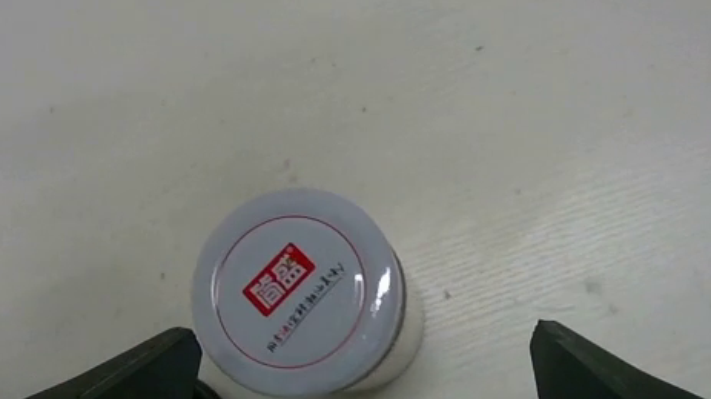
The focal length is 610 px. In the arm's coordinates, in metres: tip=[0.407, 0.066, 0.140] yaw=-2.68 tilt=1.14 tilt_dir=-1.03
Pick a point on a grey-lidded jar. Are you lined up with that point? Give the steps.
Grey-lidded jar: pixel (307, 309)
Where the gripper would land if lowered straight down: (378, 347)
Offset right in the image: about -0.019 m
Offset up in the image: about 0.011 m
Image right, in the arm's axes = (cos(yaw), sin(yaw)) = (cos(-2.68), sin(-2.68)) = (-0.895, -0.445)
Image up, in the arm's axes = (-sin(yaw), cos(yaw)) = (0.445, -0.895)
Move = offset right * image right + offset up * image up = -0.019 * (-0.895, -0.445) + 0.011 * (0.445, -0.895) = (0.022, -0.001) m
Goal = tip + move = (0.407, 0.066) + (0.022, -0.001) = (0.429, 0.065) m
Distance to move = sqrt(0.022^2 + (-0.001)^2) = 0.022 m
Lined up (within 0.02 m)? 0.022 >= 0.02, so no
